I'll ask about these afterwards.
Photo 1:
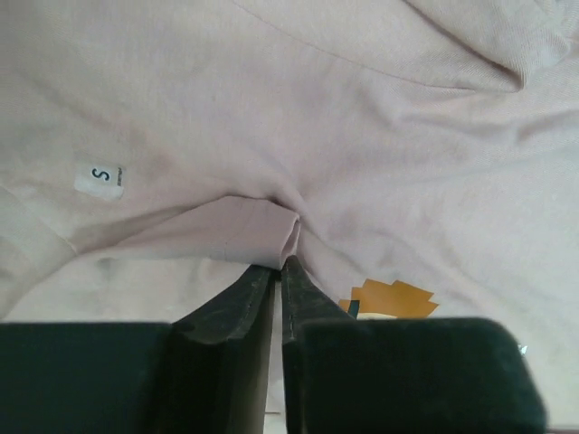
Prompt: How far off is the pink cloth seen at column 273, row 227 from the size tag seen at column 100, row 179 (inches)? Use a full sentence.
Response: Measured in 3D, the distance from the size tag seen at column 100, row 179 to the pink cloth seen at column 273, row 227 is 3.1in.

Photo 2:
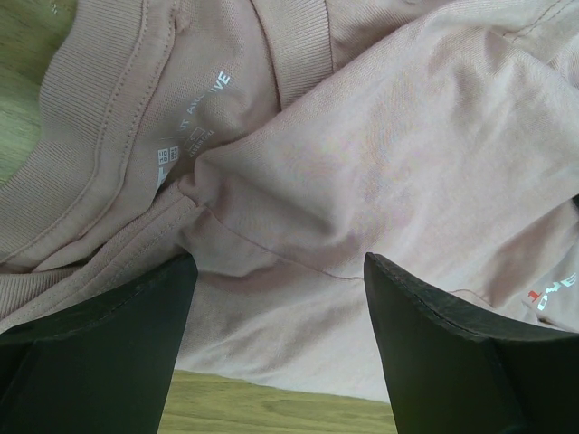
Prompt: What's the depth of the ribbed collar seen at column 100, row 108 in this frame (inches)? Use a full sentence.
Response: The ribbed collar seen at column 100, row 108 has a depth from the camera of 4.3in.

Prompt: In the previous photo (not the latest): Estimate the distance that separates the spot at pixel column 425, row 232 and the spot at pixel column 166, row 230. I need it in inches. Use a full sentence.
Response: From the spot at pixel column 425, row 232 to the spot at pixel column 166, row 230 it is 5.1in.

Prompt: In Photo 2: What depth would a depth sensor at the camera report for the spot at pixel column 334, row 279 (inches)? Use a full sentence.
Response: From the lens, the spot at pixel column 334, row 279 is about 6.7in away.

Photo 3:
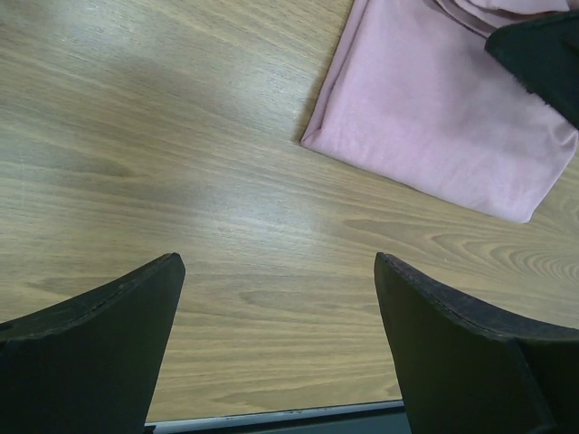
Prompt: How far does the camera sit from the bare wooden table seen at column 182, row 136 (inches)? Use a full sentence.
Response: The camera is separated from the bare wooden table seen at column 182, row 136 by 7.6in.

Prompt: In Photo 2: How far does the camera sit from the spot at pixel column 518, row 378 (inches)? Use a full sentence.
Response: The camera depth at the spot at pixel column 518, row 378 is 2.1in.

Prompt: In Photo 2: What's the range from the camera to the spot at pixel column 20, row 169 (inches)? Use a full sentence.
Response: The spot at pixel column 20, row 169 appears at a camera distance of 4.5in.

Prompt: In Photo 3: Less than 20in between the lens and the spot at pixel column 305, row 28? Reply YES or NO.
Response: YES.

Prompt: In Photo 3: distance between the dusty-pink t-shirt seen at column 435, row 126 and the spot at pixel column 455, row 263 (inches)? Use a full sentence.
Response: The direct distance between the dusty-pink t-shirt seen at column 435, row 126 and the spot at pixel column 455, row 263 works out to 5.9in.

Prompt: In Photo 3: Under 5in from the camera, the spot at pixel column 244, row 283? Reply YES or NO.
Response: NO.

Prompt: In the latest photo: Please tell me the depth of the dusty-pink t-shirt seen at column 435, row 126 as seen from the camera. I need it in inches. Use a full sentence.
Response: The dusty-pink t-shirt seen at column 435, row 126 lies at roughly 9.7in from the camera.

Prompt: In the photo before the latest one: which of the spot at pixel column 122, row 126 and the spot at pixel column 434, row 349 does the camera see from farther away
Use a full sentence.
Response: For the spot at pixel column 122, row 126 versus the spot at pixel column 434, row 349, the deeper object is the spot at pixel column 122, row 126.

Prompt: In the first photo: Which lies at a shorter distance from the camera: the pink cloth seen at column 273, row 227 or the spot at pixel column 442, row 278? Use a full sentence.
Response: Of the pink cloth seen at column 273, row 227 and the spot at pixel column 442, row 278, nearest the camera position is the pink cloth seen at column 273, row 227.

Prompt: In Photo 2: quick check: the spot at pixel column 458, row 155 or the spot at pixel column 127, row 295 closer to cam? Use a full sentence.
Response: Of the spot at pixel column 458, row 155 and the spot at pixel column 127, row 295, nearest the camera position is the spot at pixel column 127, row 295.

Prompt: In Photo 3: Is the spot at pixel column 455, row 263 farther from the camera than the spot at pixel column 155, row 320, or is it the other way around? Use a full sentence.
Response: Of the spot at pixel column 455, row 263 and the spot at pixel column 155, row 320, the one farther from the camera is the spot at pixel column 455, row 263.

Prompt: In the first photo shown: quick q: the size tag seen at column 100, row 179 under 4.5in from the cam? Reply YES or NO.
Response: NO.

